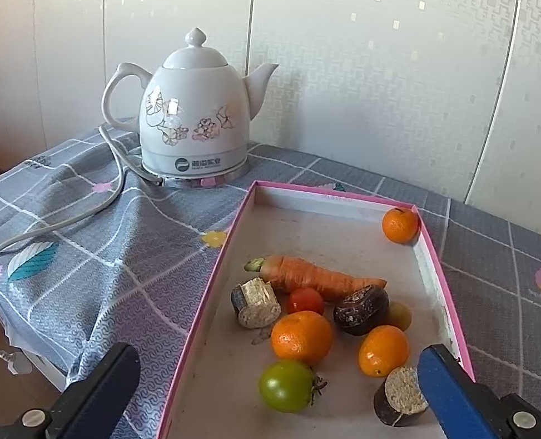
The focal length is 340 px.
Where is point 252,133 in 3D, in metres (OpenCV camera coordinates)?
(-0.031, -0.150, 0.585)

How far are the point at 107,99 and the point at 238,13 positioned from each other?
0.261m

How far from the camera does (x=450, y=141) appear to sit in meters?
0.436

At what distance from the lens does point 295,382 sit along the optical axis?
0.176 metres

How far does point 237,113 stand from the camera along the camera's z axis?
16.05 inches

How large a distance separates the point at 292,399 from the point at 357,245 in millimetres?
200

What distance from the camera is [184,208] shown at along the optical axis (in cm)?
37.7

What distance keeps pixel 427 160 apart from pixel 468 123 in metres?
0.087

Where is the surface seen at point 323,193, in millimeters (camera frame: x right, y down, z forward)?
(58, -29, 375)

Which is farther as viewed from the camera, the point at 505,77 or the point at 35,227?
the point at 505,77

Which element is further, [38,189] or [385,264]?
[38,189]

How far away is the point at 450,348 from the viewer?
0.217 m

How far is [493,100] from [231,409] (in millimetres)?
475

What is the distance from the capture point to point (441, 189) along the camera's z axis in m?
0.473

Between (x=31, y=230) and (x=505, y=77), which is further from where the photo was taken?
(x=505, y=77)

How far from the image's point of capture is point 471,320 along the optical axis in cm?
26.0

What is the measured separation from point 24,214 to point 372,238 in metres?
0.410

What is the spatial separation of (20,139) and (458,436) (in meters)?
1.424

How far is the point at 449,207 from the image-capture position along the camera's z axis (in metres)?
0.430

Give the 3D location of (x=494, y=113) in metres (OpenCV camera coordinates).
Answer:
(0.309, -0.154, 0.386)

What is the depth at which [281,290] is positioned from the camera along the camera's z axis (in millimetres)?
266
